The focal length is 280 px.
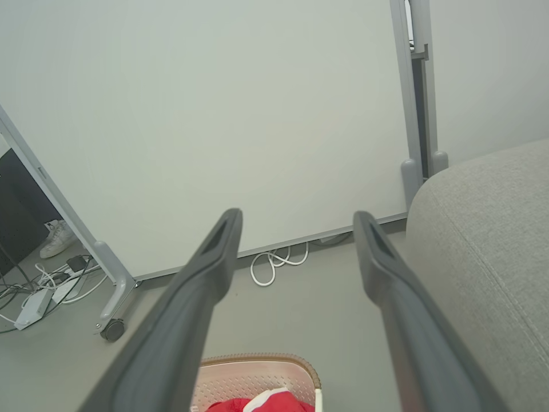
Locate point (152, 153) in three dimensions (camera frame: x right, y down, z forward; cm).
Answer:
(-31.6, -13.8, 75.7)

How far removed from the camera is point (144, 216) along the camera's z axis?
0.859 m

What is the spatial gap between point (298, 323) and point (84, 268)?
1.108 metres

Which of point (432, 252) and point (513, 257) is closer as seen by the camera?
point (513, 257)

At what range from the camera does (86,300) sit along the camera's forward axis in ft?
3.677

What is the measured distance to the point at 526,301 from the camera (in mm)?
209

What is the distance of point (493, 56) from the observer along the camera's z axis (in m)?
0.561

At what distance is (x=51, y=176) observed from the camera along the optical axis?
32.23 inches

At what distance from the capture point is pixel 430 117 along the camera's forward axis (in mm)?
644

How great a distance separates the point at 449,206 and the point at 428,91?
15.68 inches

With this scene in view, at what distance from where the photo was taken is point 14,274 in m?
1.552

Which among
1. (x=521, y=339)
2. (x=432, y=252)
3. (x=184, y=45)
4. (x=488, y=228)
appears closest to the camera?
(x=521, y=339)

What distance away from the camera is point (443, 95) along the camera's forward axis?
24.25 inches

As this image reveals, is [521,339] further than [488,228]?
No

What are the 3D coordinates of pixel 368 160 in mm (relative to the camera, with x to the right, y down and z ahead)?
(246, -119, 713)

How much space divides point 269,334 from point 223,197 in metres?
0.381

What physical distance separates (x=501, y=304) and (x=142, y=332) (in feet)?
0.942

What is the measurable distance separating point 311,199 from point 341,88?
300 mm

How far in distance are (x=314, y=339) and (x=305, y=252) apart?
1.020 ft

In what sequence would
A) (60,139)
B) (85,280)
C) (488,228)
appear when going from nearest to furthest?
(488,228) → (60,139) → (85,280)

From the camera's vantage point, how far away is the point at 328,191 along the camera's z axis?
0.767 metres

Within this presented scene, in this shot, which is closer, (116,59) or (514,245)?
(514,245)

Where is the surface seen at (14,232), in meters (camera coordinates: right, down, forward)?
(-1.428, 0.143, 1.609)
